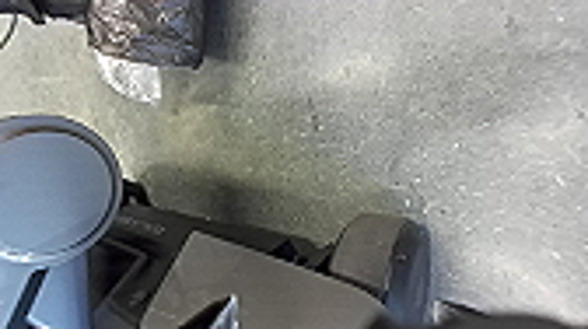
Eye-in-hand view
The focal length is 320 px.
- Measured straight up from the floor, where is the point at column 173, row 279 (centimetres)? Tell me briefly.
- It's 21.4 centimeters up.
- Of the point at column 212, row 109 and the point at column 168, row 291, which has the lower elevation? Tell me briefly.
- The point at column 212, row 109 is lower.
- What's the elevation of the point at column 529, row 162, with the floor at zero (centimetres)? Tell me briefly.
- It's 0.0 centimeters up.
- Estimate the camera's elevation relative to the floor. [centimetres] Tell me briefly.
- It's 35.1 centimeters up.
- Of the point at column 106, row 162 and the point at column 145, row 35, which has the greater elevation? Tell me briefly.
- The point at column 106, row 162 is higher.
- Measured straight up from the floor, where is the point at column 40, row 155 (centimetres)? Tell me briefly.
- It's 26.4 centimeters up.
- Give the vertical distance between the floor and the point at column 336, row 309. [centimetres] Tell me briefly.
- It's 18.0 centimeters up.
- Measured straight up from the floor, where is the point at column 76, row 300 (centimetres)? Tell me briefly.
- It's 26.4 centimeters up.
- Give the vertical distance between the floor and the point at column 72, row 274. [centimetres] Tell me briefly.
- It's 26.2 centimeters up.
